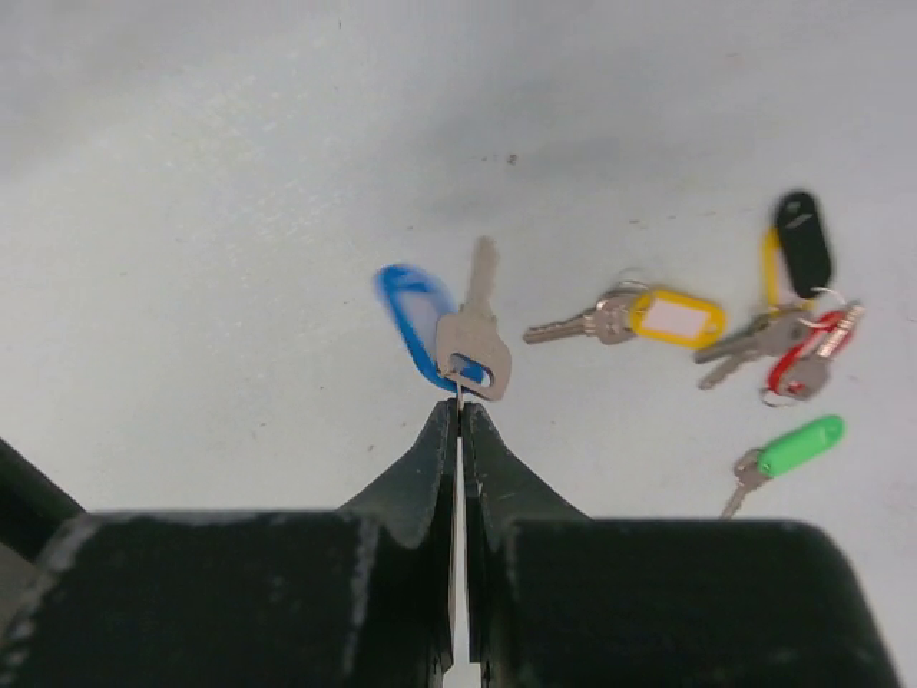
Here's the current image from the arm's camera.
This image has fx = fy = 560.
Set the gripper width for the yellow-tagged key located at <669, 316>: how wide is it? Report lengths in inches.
The yellow-tagged key located at <669, 316> is approximately 1 inch in width.
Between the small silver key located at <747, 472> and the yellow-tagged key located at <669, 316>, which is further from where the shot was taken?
Between the yellow-tagged key located at <669, 316> and the small silver key located at <747, 472>, the object deeper in the scene is the small silver key.
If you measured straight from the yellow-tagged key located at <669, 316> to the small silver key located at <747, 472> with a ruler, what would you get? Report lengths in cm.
The direct distance between the yellow-tagged key located at <669, 316> and the small silver key located at <747, 472> works out to 12 centimetres.
